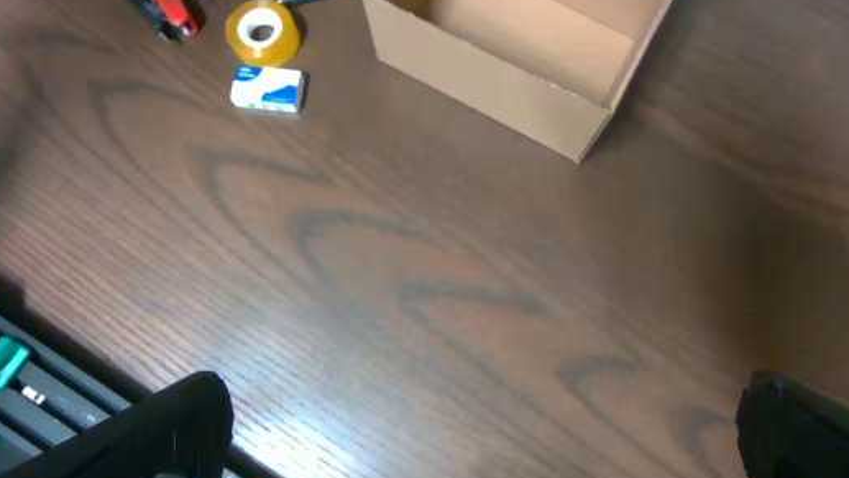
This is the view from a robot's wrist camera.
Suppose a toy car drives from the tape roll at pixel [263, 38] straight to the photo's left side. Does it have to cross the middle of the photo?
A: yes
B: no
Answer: B
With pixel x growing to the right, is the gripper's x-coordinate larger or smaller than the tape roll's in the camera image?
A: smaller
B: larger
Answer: B
